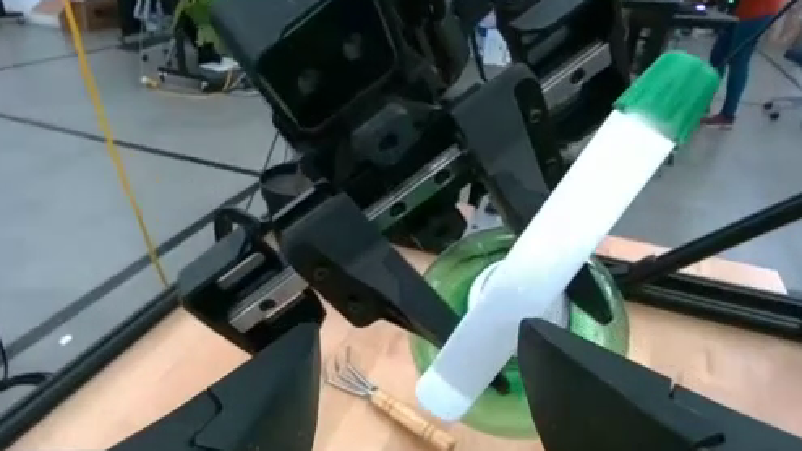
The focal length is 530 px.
forward reach from fingertips to the wooden handle near (397, 409) (cm) = 32.2
